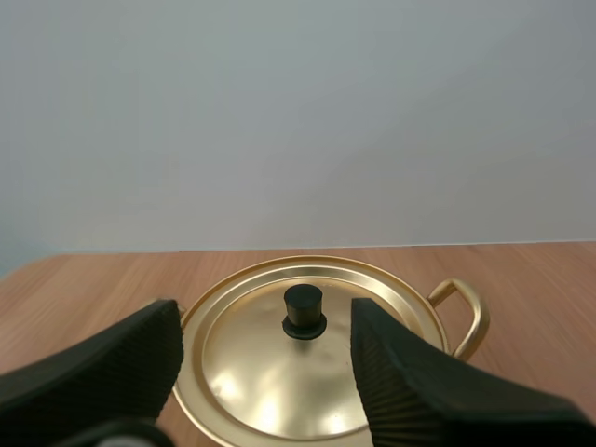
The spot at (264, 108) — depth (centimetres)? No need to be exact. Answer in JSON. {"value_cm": 37}
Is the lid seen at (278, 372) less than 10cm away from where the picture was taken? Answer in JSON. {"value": false}
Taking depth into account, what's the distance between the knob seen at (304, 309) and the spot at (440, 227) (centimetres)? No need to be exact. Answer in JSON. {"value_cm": 28}
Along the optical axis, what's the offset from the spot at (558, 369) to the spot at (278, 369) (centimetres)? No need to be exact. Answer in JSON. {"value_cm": -7}
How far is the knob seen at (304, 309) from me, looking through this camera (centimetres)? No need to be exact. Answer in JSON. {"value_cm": 21}
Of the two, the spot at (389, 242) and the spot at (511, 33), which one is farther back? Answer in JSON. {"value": "spot at (389, 242)"}
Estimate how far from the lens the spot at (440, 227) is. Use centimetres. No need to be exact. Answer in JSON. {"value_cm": 44}
